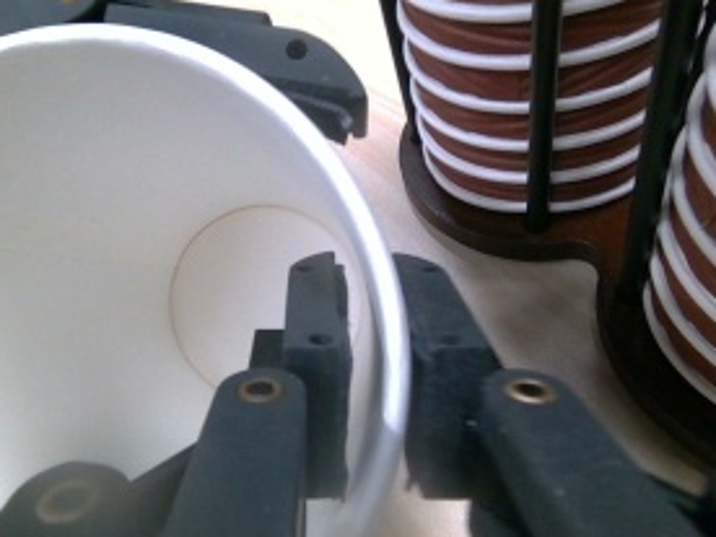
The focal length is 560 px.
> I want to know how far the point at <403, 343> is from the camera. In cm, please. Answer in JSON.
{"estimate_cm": 8.1}
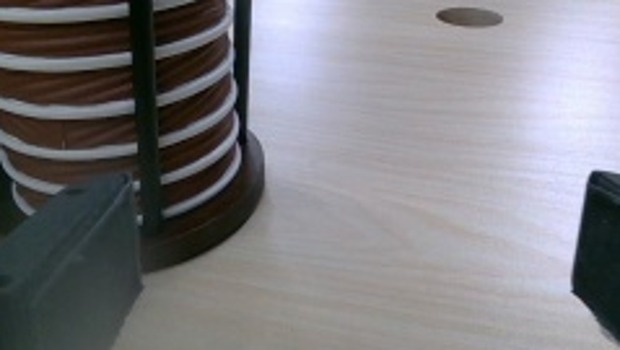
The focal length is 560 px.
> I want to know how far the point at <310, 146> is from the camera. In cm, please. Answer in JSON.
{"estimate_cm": 26.3}
